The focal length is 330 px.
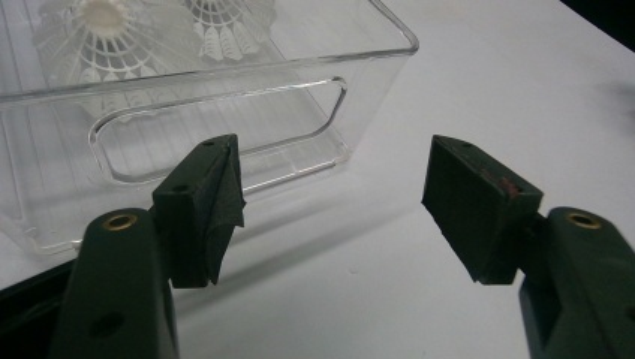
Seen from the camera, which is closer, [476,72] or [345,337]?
[345,337]

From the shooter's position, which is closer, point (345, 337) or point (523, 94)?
point (345, 337)

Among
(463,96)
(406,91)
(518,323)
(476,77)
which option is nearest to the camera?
(518,323)

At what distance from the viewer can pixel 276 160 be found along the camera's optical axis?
0.175 m

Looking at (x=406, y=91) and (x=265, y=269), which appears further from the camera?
(x=406, y=91)

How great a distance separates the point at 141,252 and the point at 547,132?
316 millimetres

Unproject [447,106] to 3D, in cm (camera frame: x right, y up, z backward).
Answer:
(10.1, 5.7, -25.3)

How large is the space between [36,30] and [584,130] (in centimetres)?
41.9

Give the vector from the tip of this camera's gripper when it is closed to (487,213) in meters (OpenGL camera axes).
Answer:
(0.038, -0.013, 0.027)

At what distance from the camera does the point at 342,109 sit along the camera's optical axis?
0.142 metres

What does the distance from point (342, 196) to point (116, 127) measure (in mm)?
119

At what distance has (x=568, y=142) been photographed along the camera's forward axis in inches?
10.76

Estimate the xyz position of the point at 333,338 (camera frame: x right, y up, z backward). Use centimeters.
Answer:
(0.6, -6.5, -13.2)

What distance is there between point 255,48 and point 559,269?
0.650 feet

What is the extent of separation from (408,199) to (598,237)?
0.120m

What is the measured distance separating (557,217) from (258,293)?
107 mm

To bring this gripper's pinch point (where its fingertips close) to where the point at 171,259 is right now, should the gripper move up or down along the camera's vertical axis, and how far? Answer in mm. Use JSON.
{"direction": "down", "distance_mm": 24}

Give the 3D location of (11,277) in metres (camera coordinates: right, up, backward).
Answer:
(-0.106, -0.034, -0.112)

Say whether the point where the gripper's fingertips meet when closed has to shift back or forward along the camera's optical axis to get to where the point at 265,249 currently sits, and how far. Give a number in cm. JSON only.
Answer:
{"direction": "forward", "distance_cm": 3.8}

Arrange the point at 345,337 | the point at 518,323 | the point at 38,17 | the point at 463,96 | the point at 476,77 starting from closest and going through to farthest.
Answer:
the point at 345,337
the point at 518,323
the point at 38,17
the point at 463,96
the point at 476,77

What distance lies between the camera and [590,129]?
0.298 metres

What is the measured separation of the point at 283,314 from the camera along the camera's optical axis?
0.132m

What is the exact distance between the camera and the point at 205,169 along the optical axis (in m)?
0.084

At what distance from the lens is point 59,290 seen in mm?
66

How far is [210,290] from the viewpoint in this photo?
12.9 centimetres

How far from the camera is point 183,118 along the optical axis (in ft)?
0.571

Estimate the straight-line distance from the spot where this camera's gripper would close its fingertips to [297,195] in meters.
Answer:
0.062
